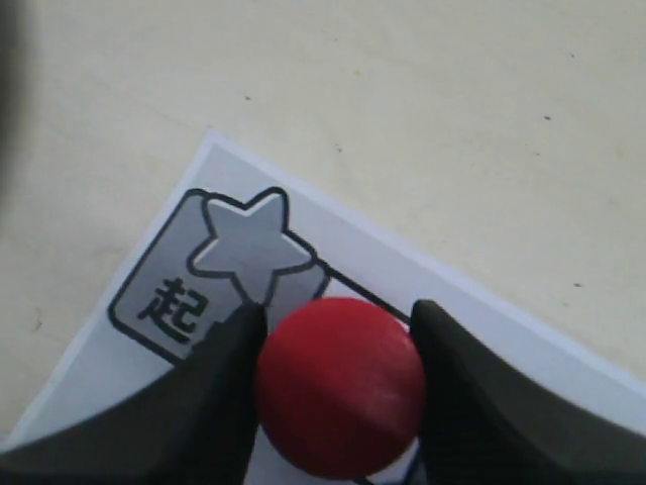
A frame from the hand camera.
**Question:** Give the depth of the star start square at pixel (x=247, y=244) relative to the camera. Use cm. Tell me briefly.
**Answer:** Around 15.7 cm.

**Question:** Give me the range from the camera to point (x=605, y=328). Use cm. Tell me briefly.
**Answer:** Maybe 15.3 cm.

**Question:** In this picture, how far from the camera is point (x=17, y=247)? Use cm. Tell me briefly.
**Answer:** It's about 15.7 cm away.

**Question:** camera to point (x=239, y=243) distance pls
Use cm. Tell me briefly.
**Answer:** Maybe 15.7 cm.

**Question:** Find the distance between point (x=226, y=142) and the camera. Use cm. Tell me briefly.
**Answer:** Roughly 16.3 cm.

**Question:** How far away from the viewer does point (x=570, y=323) sit? Use cm. Tell me briefly.
**Answer:** Estimated at 15.3 cm.

**Question:** Tell me if point (x=180, y=374) is nearer to the camera than 3.5 cm.
**Answer:** no

